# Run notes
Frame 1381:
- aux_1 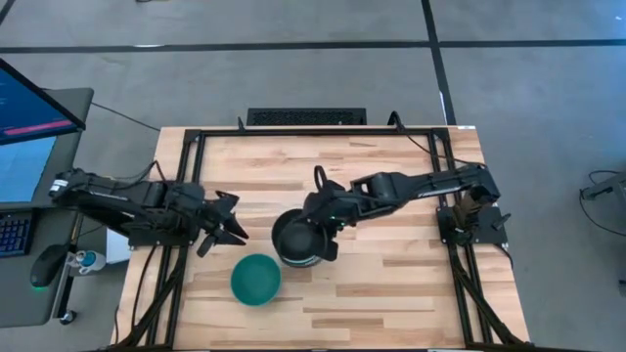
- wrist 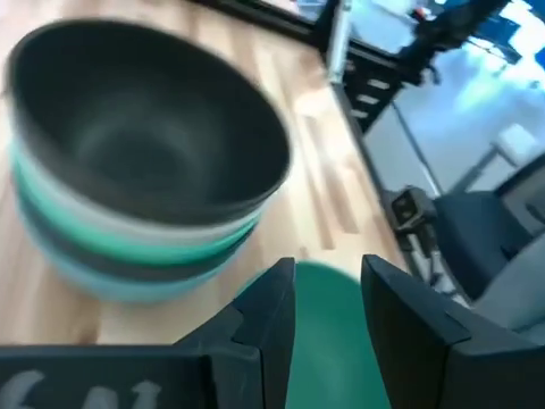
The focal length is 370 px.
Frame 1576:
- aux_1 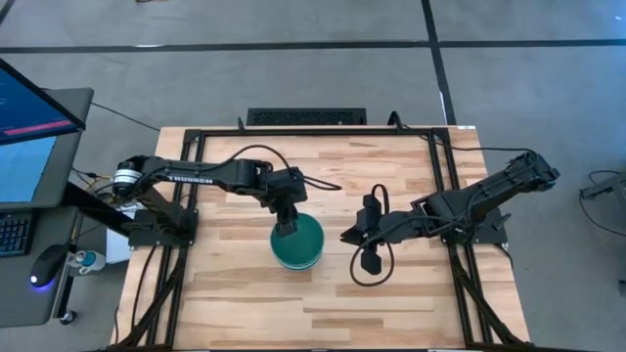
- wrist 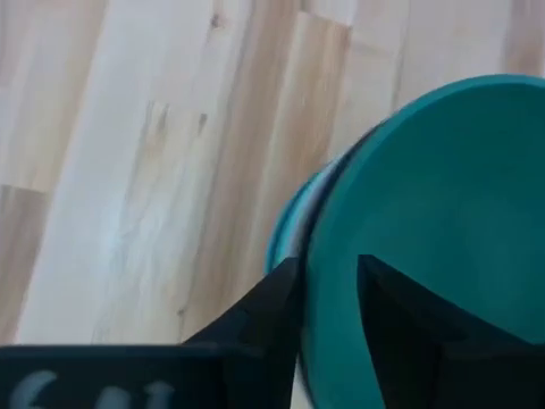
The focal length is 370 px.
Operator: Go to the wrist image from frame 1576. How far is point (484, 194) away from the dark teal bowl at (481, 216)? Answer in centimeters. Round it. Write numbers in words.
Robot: one centimetre
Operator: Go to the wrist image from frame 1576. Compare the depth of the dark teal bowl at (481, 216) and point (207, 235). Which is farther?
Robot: point (207, 235)
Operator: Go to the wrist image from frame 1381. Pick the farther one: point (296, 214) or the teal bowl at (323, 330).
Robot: point (296, 214)
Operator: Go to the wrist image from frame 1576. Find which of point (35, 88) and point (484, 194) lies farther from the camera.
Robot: point (35, 88)
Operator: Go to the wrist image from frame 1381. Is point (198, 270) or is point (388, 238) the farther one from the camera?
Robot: point (388, 238)
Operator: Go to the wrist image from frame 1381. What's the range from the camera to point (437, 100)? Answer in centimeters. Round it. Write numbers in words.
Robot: three hundred thirty-five centimetres
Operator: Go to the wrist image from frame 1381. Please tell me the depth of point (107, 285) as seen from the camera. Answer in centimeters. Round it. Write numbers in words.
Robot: nineteen centimetres
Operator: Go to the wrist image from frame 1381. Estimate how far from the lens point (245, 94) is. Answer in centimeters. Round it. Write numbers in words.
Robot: twenty-six centimetres
